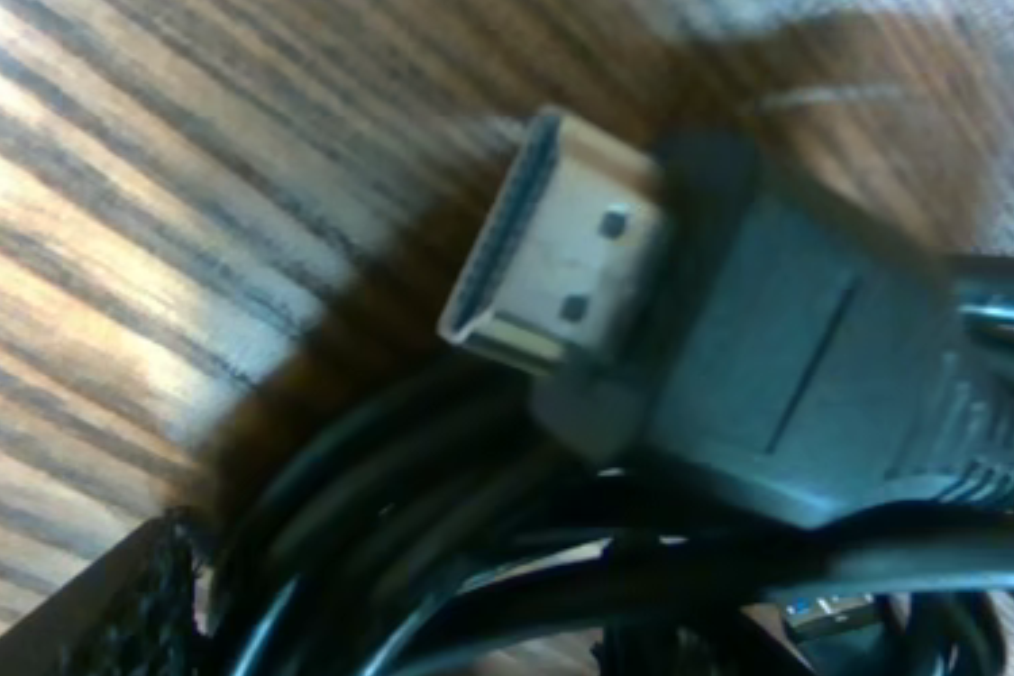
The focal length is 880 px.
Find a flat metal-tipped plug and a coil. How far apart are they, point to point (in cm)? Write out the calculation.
Flat metal-tipped plug: pixel (625, 285), depth ≈ 6.1 cm
Coil: pixel (680, 555), depth ≈ 7.5 cm
Gap across the image ≈ 2.5 cm
Depth gap = 7.5 − 6.1 = 1.4 cm
Total distance = √(gap across the image² + depth gap²) = √(2.5² + 1.4²) = 2.9 cm
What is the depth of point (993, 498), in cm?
6.9
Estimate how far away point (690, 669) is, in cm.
7.0
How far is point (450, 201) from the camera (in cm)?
7.6
